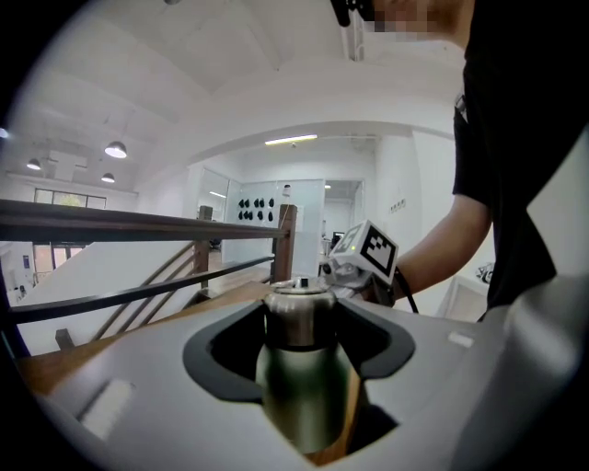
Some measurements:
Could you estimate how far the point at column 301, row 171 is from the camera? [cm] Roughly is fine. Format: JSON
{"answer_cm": 334}
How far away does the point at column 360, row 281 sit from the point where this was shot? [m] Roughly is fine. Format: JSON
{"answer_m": 0.15}
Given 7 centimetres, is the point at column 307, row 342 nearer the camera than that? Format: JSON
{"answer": false}
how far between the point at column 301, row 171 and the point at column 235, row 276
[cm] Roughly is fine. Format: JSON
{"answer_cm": 294}
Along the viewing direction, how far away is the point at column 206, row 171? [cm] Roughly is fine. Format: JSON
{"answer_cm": 291}
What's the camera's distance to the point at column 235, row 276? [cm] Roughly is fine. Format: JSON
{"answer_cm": 277}
